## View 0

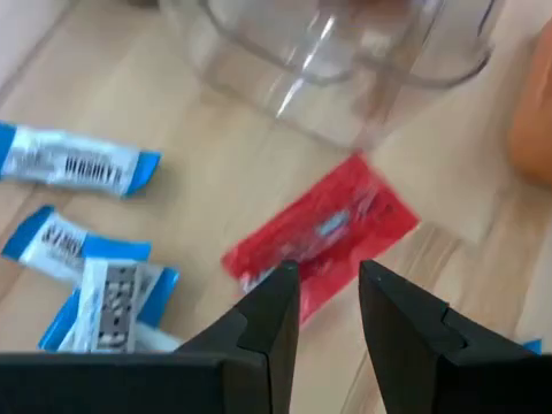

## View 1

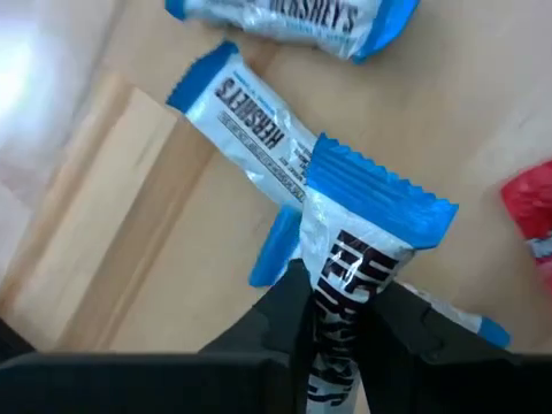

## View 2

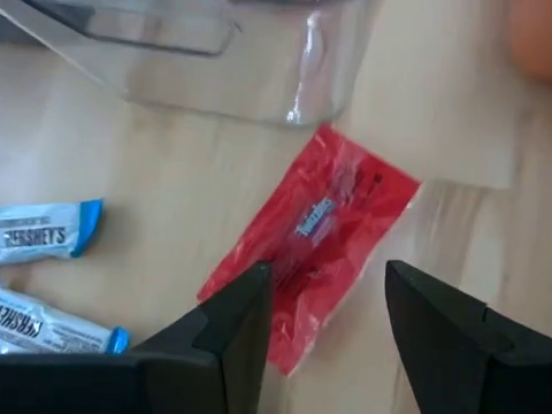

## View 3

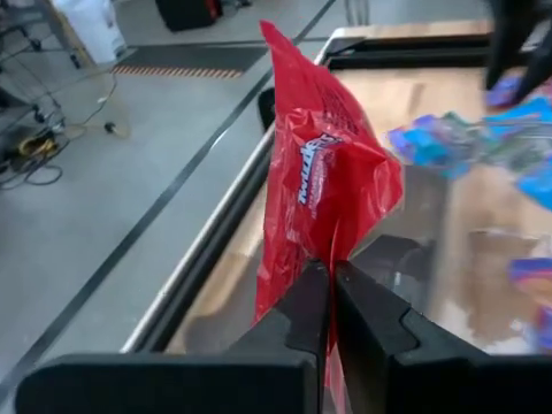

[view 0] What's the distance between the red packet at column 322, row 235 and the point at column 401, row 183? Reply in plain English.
They're about 6.7 cm apart.
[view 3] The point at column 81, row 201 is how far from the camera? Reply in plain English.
215.0 cm or so.
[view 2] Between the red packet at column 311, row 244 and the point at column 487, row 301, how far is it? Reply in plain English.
Looks like 9.1 cm.
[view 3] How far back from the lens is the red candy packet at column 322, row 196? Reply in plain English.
10.2 cm.
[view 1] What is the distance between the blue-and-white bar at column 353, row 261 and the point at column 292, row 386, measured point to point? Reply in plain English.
Close to 2.9 cm.
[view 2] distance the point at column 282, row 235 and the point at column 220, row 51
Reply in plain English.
I get 11.6 cm.
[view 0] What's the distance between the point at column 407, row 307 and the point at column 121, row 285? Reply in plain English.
Just about 16.8 cm.
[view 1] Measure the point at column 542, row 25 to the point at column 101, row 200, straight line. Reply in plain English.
I get 18.7 cm.
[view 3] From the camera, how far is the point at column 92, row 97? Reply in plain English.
321.6 cm or so.
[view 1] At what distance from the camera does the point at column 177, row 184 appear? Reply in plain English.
The camera is 16.4 cm from the point at column 177, row 184.
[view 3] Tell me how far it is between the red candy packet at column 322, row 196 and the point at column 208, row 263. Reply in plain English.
Best guess: 28.0 cm.
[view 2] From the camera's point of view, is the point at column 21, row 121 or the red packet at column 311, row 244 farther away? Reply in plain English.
The point at column 21, row 121 is further away.
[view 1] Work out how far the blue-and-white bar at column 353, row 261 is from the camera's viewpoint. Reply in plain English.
I'd estimate 7.7 cm.
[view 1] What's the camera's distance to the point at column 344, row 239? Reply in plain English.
Approximately 7.8 cm.
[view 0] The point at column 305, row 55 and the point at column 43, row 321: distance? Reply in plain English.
That's roughly 22.9 cm.
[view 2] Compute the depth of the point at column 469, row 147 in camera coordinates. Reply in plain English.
That's 19.3 cm.
